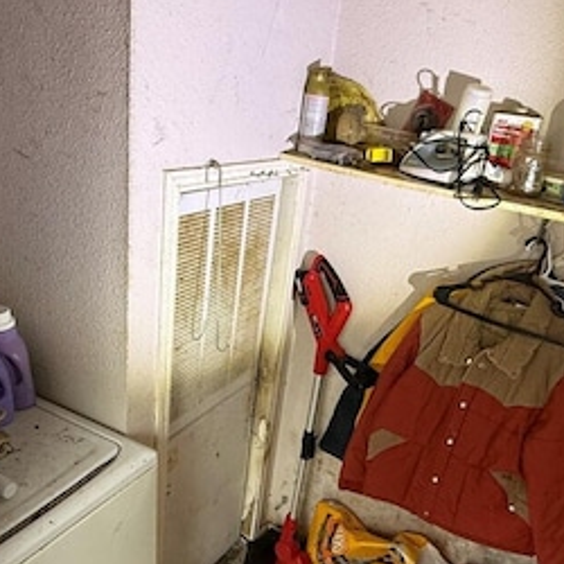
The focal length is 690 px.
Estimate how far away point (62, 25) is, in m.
1.084
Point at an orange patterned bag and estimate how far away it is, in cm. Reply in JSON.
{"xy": [355, 551], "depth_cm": 185.7}
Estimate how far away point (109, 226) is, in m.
1.165
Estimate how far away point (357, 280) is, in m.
1.699
